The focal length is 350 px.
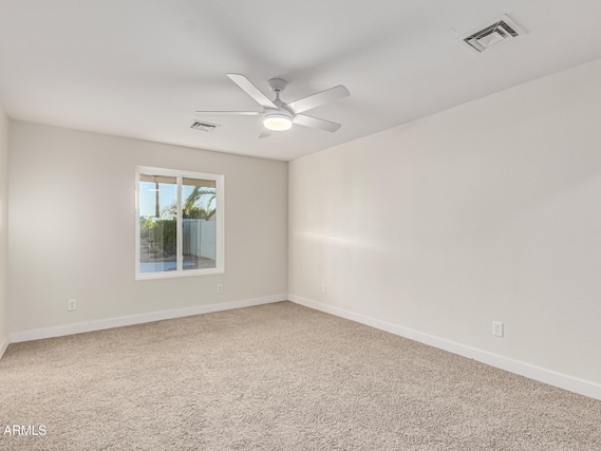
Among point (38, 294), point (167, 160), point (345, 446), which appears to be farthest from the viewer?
point (167, 160)

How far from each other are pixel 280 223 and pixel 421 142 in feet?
9.17

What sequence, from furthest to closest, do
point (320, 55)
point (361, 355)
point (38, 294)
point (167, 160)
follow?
point (167, 160)
point (38, 294)
point (361, 355)
point (320, 55)

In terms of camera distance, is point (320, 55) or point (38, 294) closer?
point (320, 55)

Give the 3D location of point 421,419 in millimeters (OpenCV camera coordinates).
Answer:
(773, 1234, 2231)

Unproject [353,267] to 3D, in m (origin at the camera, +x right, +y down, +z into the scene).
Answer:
(0.69, 0.55, 4.61)

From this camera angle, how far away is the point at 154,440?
2.05 metres

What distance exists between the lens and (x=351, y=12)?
1970 millimetres

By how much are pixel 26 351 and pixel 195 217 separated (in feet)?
8.04

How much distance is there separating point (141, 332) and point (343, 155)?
3.34 metres

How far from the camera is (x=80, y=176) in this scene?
13.8 feet

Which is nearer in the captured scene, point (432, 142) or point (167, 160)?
point (432, 142)

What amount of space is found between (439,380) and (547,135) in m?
2.13

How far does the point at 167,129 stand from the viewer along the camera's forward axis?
4.13m

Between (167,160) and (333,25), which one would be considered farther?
(167,160)

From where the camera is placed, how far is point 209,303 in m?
5.16

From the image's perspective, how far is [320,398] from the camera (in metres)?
2.52

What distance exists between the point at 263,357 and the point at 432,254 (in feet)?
6.49

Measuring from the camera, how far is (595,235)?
8.20 ft

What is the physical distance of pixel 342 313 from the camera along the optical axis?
188 inches

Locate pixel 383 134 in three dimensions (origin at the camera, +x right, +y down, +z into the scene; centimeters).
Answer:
(99, -108, 419)

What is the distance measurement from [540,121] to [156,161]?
4286 mm

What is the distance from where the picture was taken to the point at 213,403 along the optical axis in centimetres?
246
